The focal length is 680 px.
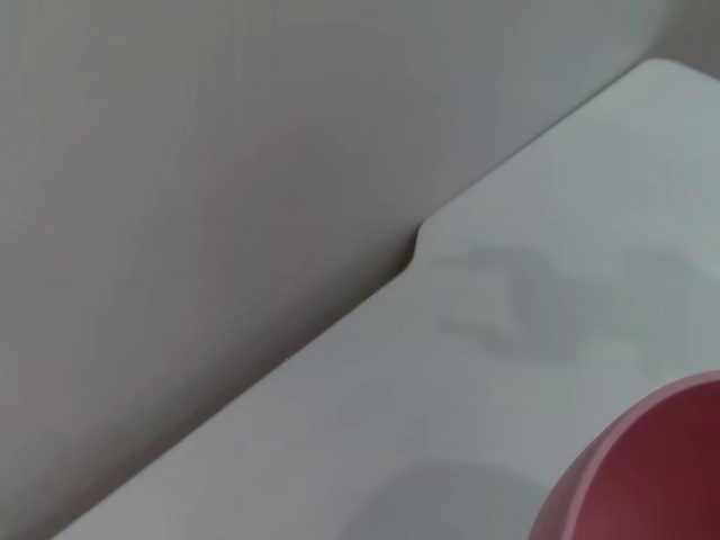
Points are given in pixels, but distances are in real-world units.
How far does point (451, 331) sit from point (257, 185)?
161 mm

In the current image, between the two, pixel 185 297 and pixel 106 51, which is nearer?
pixel 106 51

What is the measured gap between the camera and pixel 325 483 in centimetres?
35.1

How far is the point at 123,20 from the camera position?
0.238 meters

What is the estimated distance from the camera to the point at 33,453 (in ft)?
1.053

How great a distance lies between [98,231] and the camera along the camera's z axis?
278 mm

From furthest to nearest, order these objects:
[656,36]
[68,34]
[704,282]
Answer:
[656,36] > [704,282] > [68,34]

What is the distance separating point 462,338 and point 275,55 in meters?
0.209

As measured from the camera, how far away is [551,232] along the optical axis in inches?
19.57

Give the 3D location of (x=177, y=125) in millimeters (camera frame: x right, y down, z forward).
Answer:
(-71, -60, 280)

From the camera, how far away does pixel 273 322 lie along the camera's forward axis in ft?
1.374

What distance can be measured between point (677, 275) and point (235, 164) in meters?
0.321

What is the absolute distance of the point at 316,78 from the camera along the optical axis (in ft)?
1.077

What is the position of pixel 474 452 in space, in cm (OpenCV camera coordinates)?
(6.5, 9.6, 36.8)

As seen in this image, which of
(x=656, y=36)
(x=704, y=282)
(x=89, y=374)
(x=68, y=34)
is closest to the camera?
(x=68, y=34)

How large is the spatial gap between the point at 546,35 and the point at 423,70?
14.5 centimetres

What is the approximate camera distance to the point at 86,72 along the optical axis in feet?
0.779

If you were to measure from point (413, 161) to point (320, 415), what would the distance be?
174 mm

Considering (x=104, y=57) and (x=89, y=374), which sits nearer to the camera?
(x=104, y=57)

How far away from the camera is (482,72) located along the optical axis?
44.8 centimetres

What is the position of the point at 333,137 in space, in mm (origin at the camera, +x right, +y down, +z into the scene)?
(-10, -72, 364)

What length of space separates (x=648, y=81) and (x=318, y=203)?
42.5 cm

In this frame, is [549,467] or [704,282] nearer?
[549,467]
